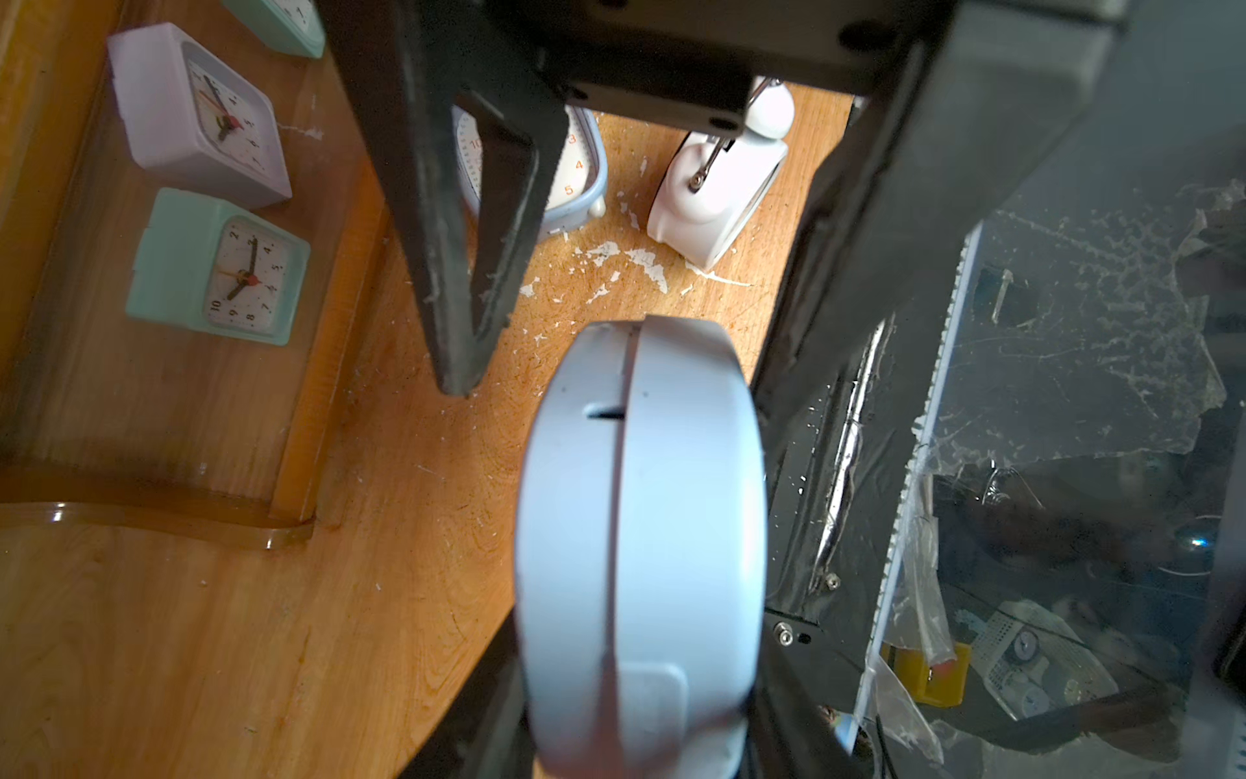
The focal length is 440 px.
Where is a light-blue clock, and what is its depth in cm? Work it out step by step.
Location: (640, 539)
Edges: (515, 542), (766, 551)
Size in pixels = √((766 − 515)² + (551 − 542)²) = 251 px
True size ≈ 4.0 cm
Depth = focal length × true size ÷ size in pixels = 440 × 4.0 ÷ 251 = 7.0 cm
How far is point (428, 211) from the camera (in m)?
0.08
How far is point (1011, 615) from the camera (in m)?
0.33
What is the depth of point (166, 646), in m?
0.26
